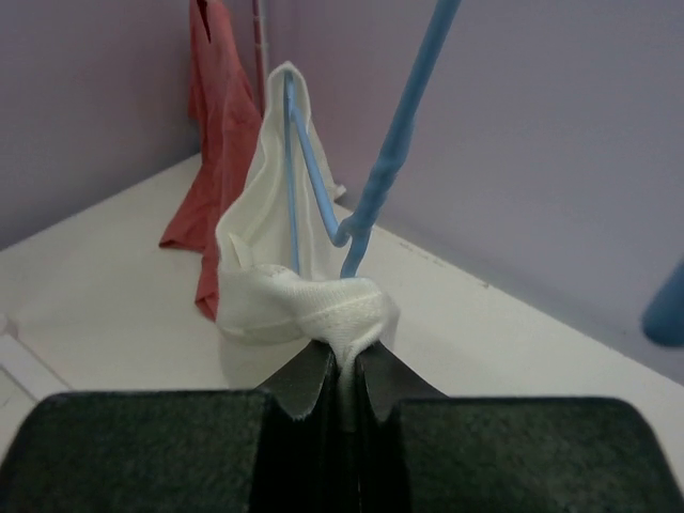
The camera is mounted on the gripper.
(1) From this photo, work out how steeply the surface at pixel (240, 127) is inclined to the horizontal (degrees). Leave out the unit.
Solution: 65
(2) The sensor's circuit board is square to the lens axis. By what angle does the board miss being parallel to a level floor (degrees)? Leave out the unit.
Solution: 46
